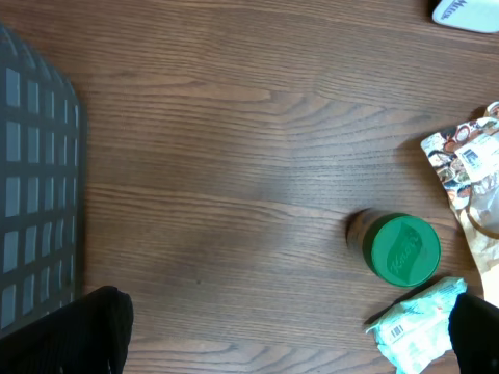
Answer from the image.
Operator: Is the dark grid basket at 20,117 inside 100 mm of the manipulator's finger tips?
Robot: No
